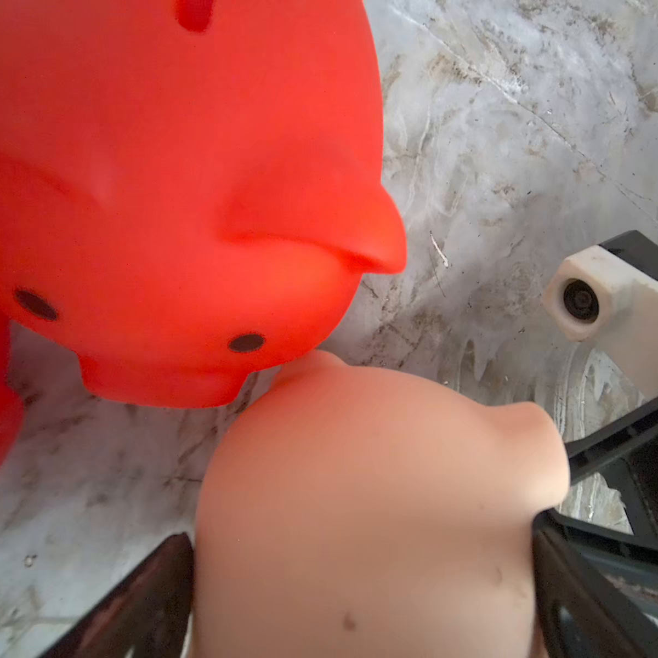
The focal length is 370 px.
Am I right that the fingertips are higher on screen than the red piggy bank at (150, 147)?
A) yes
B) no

B

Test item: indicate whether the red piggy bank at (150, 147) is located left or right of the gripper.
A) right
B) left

B

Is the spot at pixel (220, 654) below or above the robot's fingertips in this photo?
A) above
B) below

B

